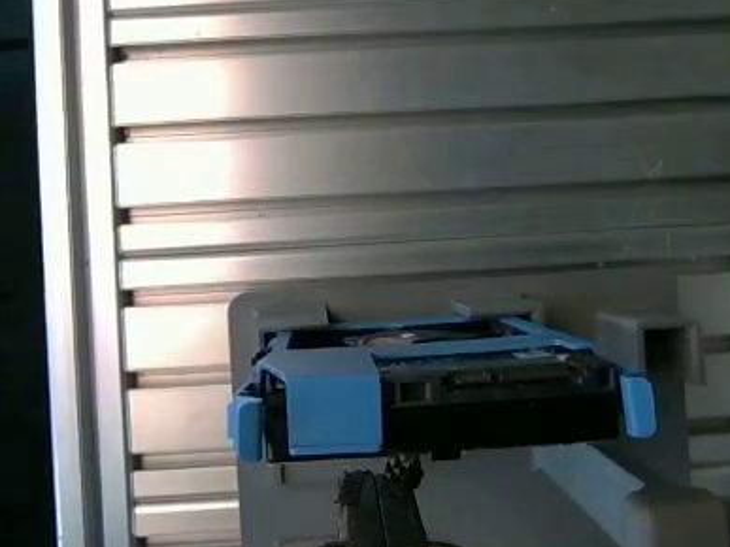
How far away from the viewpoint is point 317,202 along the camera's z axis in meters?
0.362

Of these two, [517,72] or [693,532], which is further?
[517,72]

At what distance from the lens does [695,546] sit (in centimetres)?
23.1

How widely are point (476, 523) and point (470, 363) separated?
16.8cm

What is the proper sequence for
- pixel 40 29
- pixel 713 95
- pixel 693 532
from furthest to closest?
pixel 713 95, pixel 40 29, pixel 693 532

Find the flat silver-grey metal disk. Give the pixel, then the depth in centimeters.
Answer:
(444, 393), 21.4 centimeters

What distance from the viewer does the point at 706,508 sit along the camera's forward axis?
0.761ft

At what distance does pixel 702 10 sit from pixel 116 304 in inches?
12.76

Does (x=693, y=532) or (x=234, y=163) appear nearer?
(x=693, y=532)

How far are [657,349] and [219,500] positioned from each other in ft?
0.712

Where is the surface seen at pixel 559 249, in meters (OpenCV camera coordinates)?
(0.095, -0.012, 0.371)

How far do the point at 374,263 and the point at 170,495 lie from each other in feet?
0.488

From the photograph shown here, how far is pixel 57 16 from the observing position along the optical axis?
0.346 m

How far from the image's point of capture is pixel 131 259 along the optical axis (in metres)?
0.359

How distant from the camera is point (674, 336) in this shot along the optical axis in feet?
1.116

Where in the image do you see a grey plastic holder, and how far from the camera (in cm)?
[661,513], 23.1 cm

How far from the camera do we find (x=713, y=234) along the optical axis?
0.376m

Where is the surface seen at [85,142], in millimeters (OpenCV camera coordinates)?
(-137, -64, 355)

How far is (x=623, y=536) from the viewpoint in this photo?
243 mm
